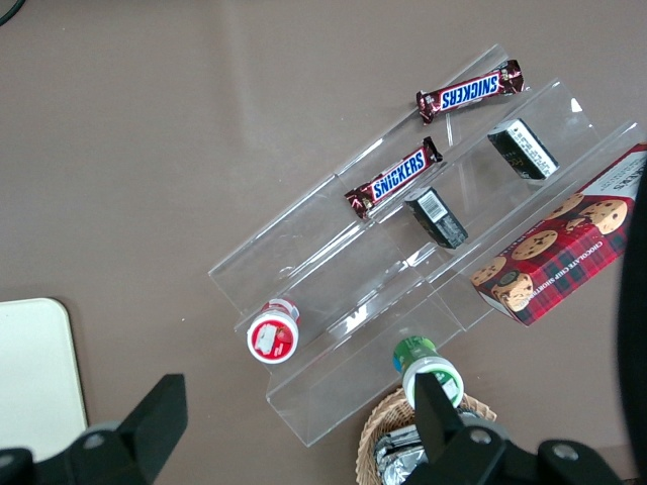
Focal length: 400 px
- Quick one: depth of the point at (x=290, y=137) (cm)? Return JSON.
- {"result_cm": 57.7}
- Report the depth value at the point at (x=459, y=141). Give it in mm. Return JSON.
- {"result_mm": 570}
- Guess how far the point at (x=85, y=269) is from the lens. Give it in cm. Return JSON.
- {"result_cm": 58.8}
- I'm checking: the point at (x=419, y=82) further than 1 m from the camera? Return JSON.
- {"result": false}
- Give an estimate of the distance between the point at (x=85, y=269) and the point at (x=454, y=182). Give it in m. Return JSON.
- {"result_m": 0.554}
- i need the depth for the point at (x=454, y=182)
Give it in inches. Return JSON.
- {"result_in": 23.1}
